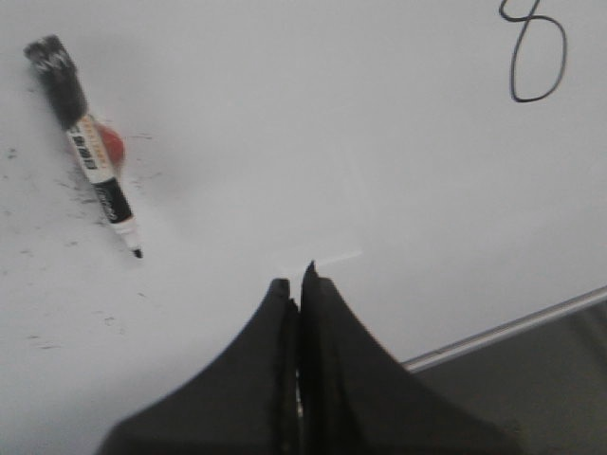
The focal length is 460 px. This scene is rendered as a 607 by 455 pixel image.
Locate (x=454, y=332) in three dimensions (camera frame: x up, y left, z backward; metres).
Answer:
(-0.121, -0.145, -0.451)

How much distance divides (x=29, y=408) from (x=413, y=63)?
385mm

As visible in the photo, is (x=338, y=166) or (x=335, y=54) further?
(x=338, y=166)

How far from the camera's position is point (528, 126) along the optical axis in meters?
0.378

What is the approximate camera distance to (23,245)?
1.005ft

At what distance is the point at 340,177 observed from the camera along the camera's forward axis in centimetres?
35.1

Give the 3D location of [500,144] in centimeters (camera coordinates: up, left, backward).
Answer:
(5.0, -15.8, -37.8)

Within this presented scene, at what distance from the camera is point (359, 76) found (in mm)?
323

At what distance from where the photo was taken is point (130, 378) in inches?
14.60

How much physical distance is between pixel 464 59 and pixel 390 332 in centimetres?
24.2

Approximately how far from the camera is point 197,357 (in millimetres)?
381

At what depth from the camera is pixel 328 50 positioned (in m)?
0.309

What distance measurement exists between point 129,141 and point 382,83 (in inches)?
6.93

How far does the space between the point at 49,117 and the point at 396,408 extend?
0.283 m

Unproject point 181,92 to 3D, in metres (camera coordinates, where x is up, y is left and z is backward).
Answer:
(0.072, 0.077, -0.294)

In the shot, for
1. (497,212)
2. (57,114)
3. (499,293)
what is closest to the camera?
(57,114)

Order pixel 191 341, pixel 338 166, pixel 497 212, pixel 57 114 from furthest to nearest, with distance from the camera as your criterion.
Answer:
pixel 497 212
pixel 191 341
pixel 338 166
pixel 57 114

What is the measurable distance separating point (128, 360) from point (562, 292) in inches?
16.17

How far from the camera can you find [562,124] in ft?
1.264

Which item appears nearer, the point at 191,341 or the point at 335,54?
the point at 335,54

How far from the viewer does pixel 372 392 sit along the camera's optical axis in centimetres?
6.9

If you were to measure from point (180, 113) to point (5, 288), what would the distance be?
0.167m

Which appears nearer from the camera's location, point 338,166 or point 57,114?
point 57,114
